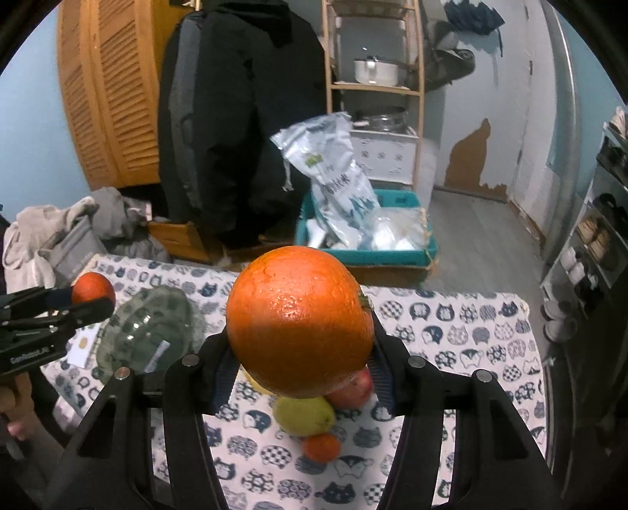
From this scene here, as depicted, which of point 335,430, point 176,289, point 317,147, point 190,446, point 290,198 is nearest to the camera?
point 190,446

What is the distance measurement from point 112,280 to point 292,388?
668 millimetres

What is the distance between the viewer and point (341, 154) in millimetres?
609

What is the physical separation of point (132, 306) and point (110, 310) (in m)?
0.362

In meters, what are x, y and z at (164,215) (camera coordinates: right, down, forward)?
(-0.682, -0.190, 1.041)

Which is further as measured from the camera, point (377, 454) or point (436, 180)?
point (436, 180)

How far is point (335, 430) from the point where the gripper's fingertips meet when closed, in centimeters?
25.6

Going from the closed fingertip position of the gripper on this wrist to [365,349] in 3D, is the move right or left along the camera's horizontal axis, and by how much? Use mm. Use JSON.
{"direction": "right", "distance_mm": 21}

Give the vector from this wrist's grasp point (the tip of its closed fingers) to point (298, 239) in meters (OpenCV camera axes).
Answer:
(-0.015, -0.073, 0.466)

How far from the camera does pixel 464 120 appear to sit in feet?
3.632

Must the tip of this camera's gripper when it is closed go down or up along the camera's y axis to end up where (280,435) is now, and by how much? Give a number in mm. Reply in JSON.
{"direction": "down", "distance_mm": 215}

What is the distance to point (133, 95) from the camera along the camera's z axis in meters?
0.552

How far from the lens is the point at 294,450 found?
0.248 m

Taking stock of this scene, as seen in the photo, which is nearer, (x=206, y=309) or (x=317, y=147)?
(x=206, y=309)

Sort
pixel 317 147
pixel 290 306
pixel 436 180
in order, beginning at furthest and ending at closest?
pixel 436 180 → pixel 317 147 → pixel 290 306

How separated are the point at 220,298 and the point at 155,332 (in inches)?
6.43

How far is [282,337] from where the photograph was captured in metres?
0.073

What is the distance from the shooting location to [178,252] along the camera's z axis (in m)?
1.040

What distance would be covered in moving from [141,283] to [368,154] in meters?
0.739

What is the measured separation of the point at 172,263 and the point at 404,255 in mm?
1039

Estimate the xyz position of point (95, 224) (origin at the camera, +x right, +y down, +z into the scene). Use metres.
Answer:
(-0.828, -0.117, 0.697)

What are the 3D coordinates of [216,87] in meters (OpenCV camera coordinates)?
(-0.218, -0.419, 0.476)

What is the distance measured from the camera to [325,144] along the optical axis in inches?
22.62

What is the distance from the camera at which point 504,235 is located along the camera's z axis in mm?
1087

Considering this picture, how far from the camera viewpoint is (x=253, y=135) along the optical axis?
0.584 metres

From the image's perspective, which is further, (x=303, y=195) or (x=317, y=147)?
(x=303, y=195)

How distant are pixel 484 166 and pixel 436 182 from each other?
1.303 ft
